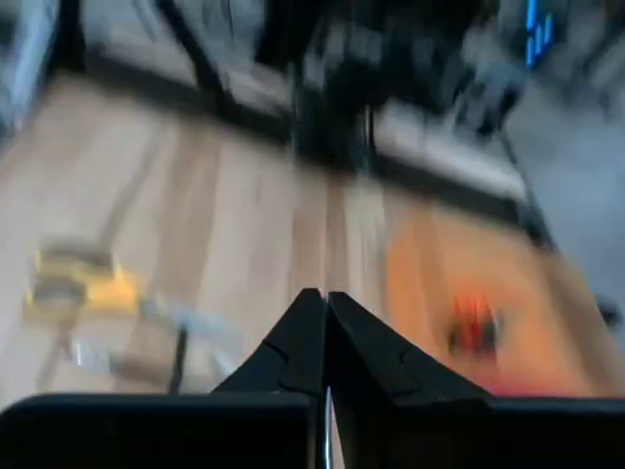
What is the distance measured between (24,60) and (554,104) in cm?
471.3

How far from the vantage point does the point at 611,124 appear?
14.545ft

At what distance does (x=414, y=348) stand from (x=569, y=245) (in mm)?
2952

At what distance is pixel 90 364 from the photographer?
319 millimetres

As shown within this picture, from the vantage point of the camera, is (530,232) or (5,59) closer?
(5,59)

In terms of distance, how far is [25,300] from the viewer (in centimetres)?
32.7

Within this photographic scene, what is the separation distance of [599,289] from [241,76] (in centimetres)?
250.8

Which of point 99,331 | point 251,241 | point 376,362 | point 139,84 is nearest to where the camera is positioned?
point 376,362

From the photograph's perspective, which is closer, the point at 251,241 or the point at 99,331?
the point at 99,331

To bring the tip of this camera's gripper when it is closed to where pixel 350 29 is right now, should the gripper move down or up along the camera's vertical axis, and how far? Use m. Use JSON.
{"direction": "up", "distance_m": 0.194}

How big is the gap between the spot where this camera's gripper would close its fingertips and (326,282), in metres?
0.367

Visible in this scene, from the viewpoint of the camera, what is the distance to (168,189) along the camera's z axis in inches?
18.33

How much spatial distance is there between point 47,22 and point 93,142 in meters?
0.134

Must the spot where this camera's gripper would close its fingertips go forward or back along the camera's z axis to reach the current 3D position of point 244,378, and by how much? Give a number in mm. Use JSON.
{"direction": "back", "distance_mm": 47}

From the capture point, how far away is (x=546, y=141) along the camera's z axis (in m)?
3.546

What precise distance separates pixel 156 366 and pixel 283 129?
0.377m

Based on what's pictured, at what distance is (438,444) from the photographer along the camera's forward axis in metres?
0.044

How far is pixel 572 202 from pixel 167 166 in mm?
3177

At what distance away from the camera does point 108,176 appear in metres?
0.443

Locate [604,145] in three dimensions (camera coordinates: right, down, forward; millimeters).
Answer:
(2629, -804, 3968)

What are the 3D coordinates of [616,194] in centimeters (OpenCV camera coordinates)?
(231.2, -30.2, 335.7)

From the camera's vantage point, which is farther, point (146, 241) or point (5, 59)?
point (5, 59)

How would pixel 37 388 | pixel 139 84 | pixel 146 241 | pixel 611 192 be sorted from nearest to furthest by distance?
pixel 37 388 < pixel 146 241 < pixel 139 84 < pixel 611 192

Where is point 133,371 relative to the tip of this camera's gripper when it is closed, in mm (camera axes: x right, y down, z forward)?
(-147, 91, 219)

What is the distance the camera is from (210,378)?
0.351 meters

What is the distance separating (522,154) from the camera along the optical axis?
3.206 m

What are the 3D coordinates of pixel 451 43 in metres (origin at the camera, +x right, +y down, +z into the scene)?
(0.110, -0.153, 0.346)
